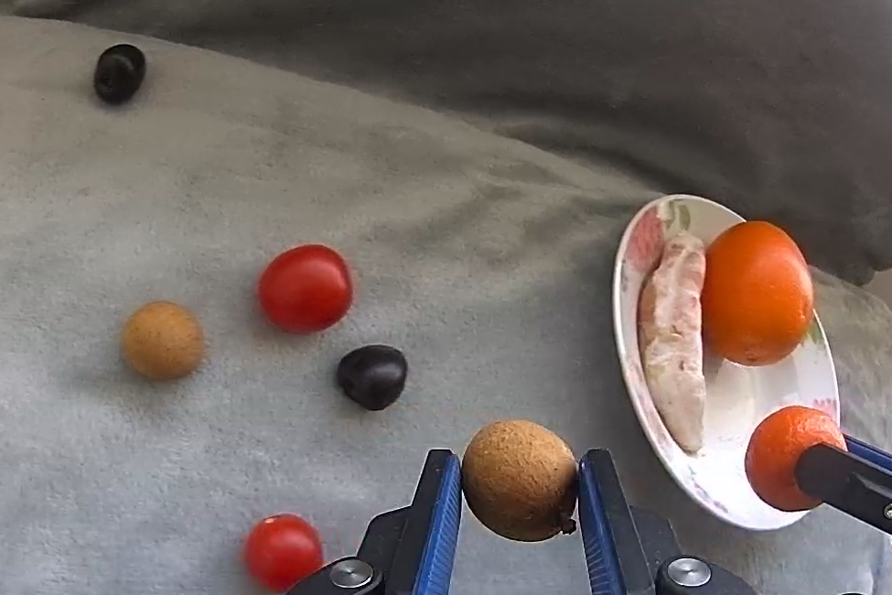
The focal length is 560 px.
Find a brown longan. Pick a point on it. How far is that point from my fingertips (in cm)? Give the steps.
Where the fingertips would meet: at (519, 465), depth ≈ 13.1 cm
Brown longan: at (521, 481), depth ≈ 11.4 cm
Forward = object depth - fingertip depth = 11.4 - 13.1 = -1.7 cm
Right of the fingertips ≈ 0.0 cm
Down from the fingertips ≈ -0.1 cm
Straight-line distance = √(forward² + right² + down²) = √((-1.7)² + 0.0² + (-0.1)²) = 1.7 cm
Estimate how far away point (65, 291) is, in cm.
14.7
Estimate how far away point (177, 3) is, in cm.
21.0
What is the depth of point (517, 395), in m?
0.229
